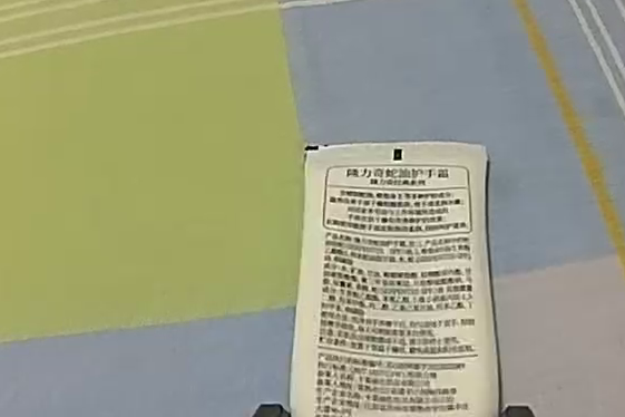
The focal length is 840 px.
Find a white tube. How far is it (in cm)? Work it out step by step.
Pixel: (393, 349)
Edges: (292, 398), (498, 398)
Size in the image = 498 − 292 = 206 px
Actual size ≈ 4.1 cm
Distance = focal length × actual size / size in the image = 840 × 4.1 / 206 = 16.7 cm
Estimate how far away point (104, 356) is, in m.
0.18
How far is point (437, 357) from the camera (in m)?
0.17
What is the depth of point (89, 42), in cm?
23.6
